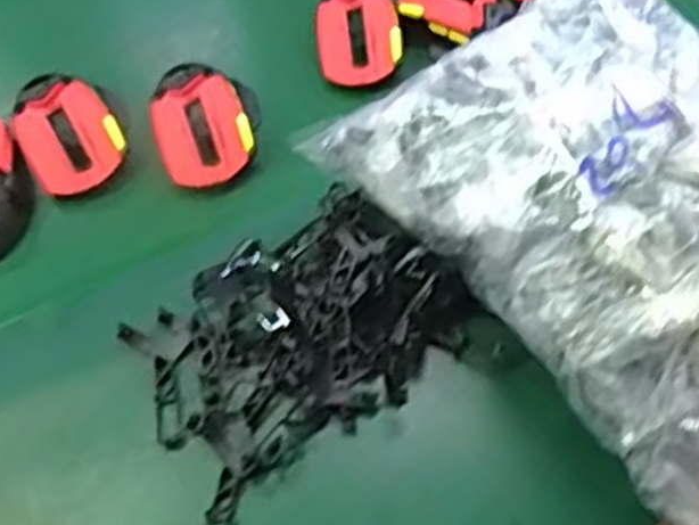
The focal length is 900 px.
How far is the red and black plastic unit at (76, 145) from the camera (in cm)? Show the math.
Edges: (42, 77), (95, 192)
Real size ≈ 9.1 cm
Size in pixels = √((95 − 42)² + (192 − 77)²) = 127 px
Distance = focal length × real size / size in pixels = 900 × 9.1 / 127 = 64.5 cm
